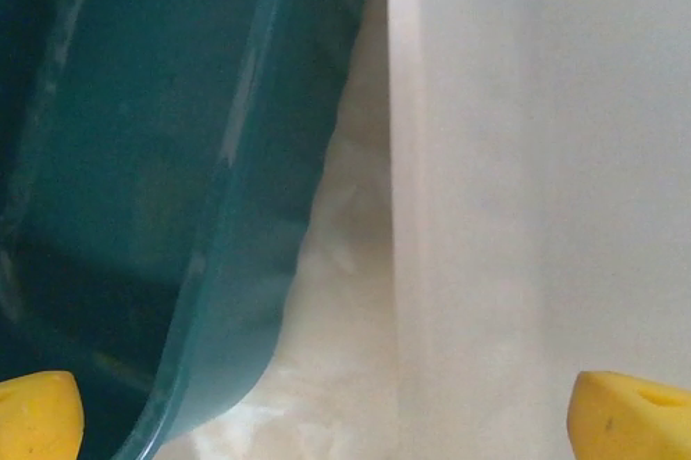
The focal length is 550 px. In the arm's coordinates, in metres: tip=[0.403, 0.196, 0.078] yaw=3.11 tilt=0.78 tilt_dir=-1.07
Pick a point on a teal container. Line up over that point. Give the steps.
Teal container: at (117, 34)
Where the gripper would land: (429, 364)
Error right in the picture ≈ -0.122 m
Error up in the picture ≈ 0.123 m
Picture right, in the arm's axes = (cos(yaw), sin(yaw)) = (cos(3.11), sin(3.11)) = (-1.000, 0.032)
Picture up, in the arm's axes = (-sin(yaw), cos(yaw)) = (-0.032, -1.000)
Move = error right × picture right + error up × picture up = -0.122 × (-1.000, 0.032) + 0.123 × (-0.032, -1.000) = (0.118, -0.127) m
Goal = tip + move = (0.403, 0.196) + (0.118, -0.127) = (0.521, 0.069) m
Distance to move = √(0.118² + (-0.127)²) = 0.173 m
Lined up before the move (within 0.02 m)? 0.173 ≥ 0.02, so no
